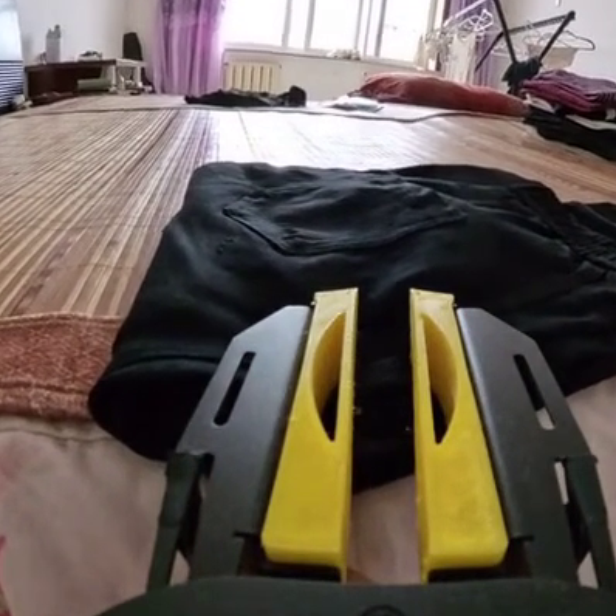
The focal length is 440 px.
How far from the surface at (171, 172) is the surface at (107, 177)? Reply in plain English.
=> The direct distance between the surface at (107, 177) and the surface at (171, 172) works out to 0.09 m.
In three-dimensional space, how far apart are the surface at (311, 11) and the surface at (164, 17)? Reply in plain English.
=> Measured in 3D, the distance from the surface at (311, 11) to the surface at (164, 17) is 1.79 m.
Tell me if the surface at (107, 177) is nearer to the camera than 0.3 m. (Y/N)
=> N
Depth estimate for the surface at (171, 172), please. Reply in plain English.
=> In camera coordinates, the surface at (171, 172) has a depth of 0.62 m.
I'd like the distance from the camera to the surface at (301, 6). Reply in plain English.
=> The surface at (301, 6) appears at a camera distance of 4.69 m.
